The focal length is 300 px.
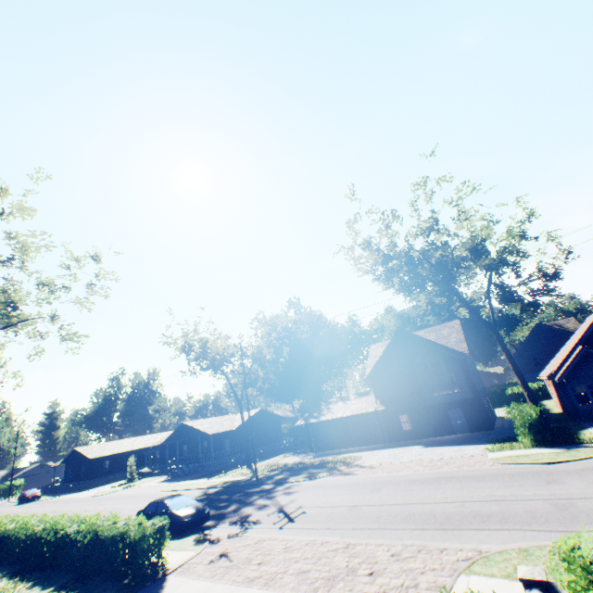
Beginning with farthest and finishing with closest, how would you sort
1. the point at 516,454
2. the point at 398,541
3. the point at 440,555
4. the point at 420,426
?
1. the point at 420,426
2. the point at 516,454
3. the point at 398,541
4. the point at 440,555

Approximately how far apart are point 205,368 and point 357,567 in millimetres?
31232

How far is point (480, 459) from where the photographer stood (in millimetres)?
17938

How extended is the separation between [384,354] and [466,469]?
1759cm

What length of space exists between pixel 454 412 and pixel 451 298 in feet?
156

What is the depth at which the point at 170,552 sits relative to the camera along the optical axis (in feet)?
42.8

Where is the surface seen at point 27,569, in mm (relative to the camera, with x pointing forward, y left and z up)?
(15086, 13695, -13884)

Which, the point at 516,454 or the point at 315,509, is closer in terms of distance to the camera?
the point at 315,509

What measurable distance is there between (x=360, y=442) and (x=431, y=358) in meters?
12.5

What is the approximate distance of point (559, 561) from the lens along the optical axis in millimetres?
4812

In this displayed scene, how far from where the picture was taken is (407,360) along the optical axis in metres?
32.3

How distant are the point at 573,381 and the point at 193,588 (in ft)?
96.3

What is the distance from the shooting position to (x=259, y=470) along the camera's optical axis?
3097 cm

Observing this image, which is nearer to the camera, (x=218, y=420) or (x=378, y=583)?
(x=378, y=583)

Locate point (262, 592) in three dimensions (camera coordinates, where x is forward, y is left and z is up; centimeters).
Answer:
(871, 99, -870)

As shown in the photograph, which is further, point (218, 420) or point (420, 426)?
point (218, 420)

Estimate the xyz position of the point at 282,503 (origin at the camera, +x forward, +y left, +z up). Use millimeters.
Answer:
(17359, 841, -12124)

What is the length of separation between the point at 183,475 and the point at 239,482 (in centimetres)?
1794

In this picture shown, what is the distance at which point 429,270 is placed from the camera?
958 inches

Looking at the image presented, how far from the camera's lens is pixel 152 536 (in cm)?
1124

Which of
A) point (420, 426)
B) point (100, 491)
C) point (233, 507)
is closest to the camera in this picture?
point (233, 507)

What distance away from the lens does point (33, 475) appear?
75.4 meters

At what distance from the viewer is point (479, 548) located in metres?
8.70
